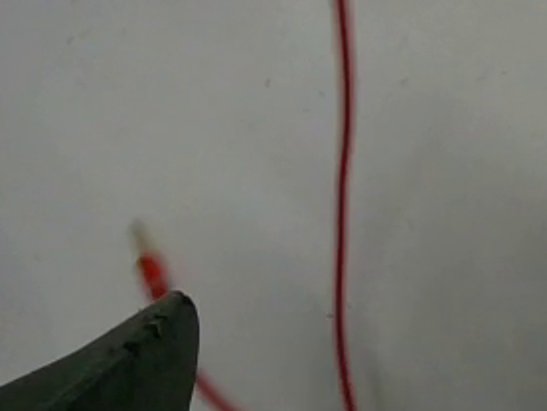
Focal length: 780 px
direct distance the spot at pixel (87,157)–the spot at pixel (455,247) (inches): 5.7
est. distance the spot at pixel (226,319) to the spot at pixel (137,30) (inches): 4.7
the spot at pixel (137,30) depth value (inches): 12.0
proximity winner the spot at pixel (87,157) vs the spot at pixel (226,319): spot at pixel (226,319)
the spot at pixel (455,247) camera distance (inches): 8.8
